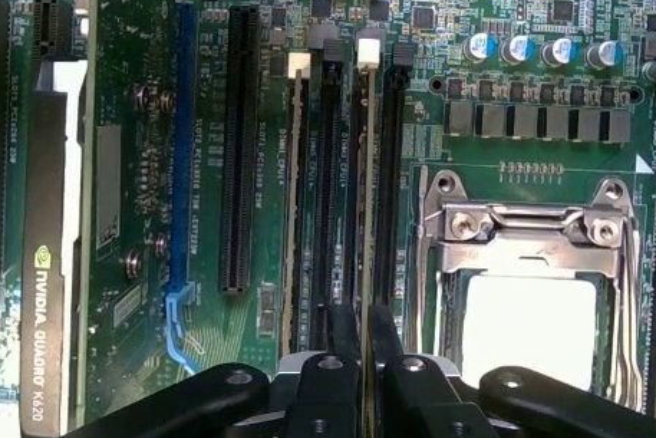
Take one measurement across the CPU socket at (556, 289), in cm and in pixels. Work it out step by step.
True span ≈ 7.4 cm
Edge pixels: (416, 283), (640, 293)
Span in pixels = √((640 − 416)² + (293 − 283)²) = 224 px
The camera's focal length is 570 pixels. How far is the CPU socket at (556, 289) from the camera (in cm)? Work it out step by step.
Depth = focal length × true span ÷ span in pixels = 570 × 7.4 ÷ 224 = 18.8 cm
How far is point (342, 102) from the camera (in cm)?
18.2
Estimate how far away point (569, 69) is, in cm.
18.6
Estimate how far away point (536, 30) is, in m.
0.18
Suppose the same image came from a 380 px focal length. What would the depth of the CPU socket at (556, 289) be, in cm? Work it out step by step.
Depth = focal length × true span ÷ span in pixels = 380 × 7.4 ÷ 224 = 12.6 cm
